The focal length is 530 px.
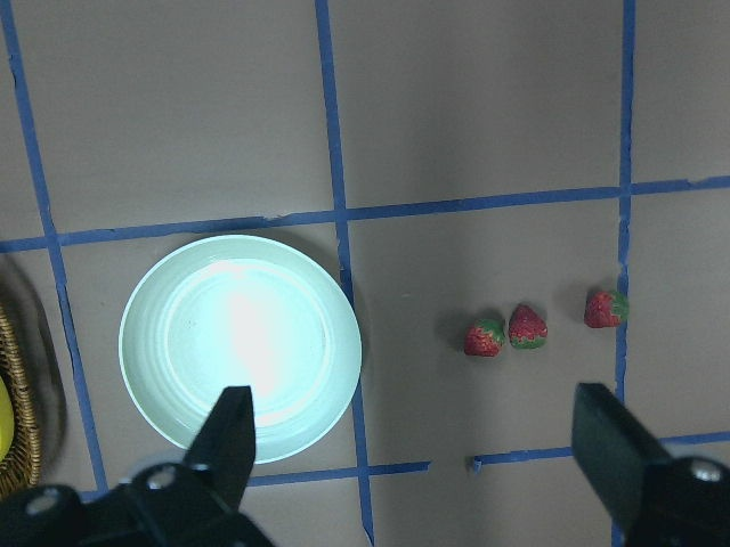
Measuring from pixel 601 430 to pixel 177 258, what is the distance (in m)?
0.372

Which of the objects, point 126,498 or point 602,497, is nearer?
point 126,498

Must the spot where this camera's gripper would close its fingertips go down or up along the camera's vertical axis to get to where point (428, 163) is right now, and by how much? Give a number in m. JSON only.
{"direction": "up", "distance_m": 0.127}

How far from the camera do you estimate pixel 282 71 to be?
16.47 inches

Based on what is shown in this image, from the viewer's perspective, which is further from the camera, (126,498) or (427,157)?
(427,157)

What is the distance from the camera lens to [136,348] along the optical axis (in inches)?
17.49

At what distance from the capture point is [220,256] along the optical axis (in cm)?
43.4

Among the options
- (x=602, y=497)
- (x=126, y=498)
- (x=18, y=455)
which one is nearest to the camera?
(x=126, y=498)

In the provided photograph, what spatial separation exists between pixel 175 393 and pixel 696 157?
0.486 m

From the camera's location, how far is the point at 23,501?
0.298ft

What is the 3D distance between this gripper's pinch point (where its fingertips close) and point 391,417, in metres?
0.337

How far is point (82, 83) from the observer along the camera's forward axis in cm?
41.5

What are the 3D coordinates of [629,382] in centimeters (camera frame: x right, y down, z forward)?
(23.2, 10.1, 48.3)

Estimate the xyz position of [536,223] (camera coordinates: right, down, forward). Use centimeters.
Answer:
(13.8, -4.0, 45.0)

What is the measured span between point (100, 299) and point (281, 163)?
193mm

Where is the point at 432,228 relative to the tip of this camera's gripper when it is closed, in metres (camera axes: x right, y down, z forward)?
(0.038, -0.075, 0.289)

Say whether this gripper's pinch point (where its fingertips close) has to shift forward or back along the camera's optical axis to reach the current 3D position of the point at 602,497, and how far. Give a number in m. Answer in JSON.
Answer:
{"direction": "back", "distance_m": 0.033}

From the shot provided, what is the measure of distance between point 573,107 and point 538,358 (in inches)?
8.50

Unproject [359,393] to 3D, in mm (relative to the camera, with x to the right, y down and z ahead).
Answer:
(-13, 109, 477)

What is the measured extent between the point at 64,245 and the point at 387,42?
31.1 centimetres

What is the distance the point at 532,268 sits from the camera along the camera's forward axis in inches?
18.05

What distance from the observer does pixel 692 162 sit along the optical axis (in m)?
0.444

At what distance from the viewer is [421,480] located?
49.7cm

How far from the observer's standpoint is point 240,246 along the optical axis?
429 millimetres

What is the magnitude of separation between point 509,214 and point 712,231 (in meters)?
0.179

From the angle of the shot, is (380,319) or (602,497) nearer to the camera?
(602,497)

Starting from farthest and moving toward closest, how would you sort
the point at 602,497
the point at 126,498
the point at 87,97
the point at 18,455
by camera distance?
the point at 18,455
the point at 87,97
the point at 602,497
the point at 126,498
